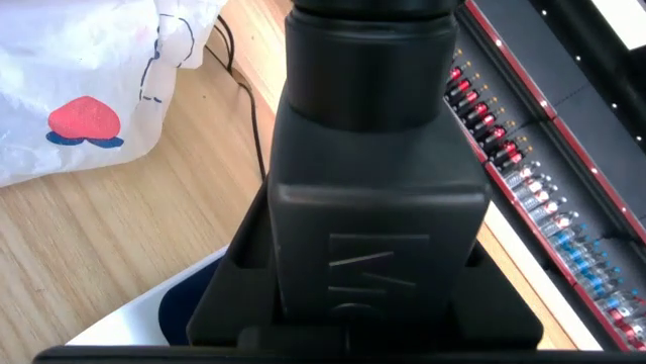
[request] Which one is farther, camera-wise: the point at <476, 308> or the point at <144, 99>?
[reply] The point at <144, 99>.
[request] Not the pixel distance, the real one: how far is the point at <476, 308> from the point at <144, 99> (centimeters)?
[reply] 18.5 centimetres.
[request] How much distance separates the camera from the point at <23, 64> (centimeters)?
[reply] 12.6 centimetres.
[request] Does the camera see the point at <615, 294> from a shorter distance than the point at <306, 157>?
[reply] No.
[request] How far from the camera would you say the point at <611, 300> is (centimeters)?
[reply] 168.0 centimetres.
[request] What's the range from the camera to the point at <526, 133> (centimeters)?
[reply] 179.0 centimetres.
